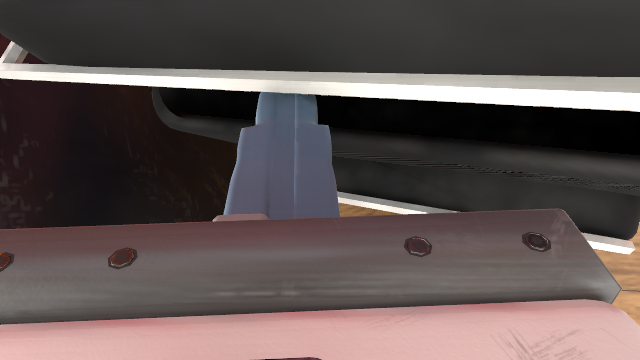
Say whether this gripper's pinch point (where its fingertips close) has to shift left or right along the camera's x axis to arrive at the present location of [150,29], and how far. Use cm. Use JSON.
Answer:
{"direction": "left", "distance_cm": 4.6}

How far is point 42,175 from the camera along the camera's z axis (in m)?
0.299

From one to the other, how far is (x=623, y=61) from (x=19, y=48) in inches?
10.77

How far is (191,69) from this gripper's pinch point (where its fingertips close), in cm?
4.1

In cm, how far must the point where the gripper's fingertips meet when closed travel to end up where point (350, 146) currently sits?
7.9

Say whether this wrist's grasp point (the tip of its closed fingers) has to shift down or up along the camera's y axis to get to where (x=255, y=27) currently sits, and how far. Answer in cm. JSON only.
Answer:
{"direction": "up", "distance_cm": 1.8}

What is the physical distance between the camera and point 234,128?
0.888 feet

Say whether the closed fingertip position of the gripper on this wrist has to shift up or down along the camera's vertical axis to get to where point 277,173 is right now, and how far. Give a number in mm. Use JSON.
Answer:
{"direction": "down", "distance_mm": 25}

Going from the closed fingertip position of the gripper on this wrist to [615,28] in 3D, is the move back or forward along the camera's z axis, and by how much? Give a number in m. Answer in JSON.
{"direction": "back", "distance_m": 0.075}

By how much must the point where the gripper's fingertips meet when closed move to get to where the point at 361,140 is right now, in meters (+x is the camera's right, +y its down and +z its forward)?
(0.035, 0.005, 0.069)

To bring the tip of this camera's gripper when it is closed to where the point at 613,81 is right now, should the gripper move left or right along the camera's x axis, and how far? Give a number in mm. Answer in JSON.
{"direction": "right", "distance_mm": 82}

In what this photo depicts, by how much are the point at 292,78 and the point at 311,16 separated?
0.100 ft

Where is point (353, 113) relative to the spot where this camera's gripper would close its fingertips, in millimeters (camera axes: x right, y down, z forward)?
(58, -65, 420)

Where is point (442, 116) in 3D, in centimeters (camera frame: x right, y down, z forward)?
(15.3, -7.9, 52.6)

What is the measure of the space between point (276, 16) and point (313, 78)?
25mm

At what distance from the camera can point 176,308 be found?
64mm

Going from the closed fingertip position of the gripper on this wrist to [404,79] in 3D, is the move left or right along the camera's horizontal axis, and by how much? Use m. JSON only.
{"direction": "right", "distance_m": 0.037}

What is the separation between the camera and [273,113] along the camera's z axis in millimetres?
138

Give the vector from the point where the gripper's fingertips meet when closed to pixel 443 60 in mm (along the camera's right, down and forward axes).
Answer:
(45, -5, -49)

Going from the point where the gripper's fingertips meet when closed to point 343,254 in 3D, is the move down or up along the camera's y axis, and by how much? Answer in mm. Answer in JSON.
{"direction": "down", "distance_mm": 39}
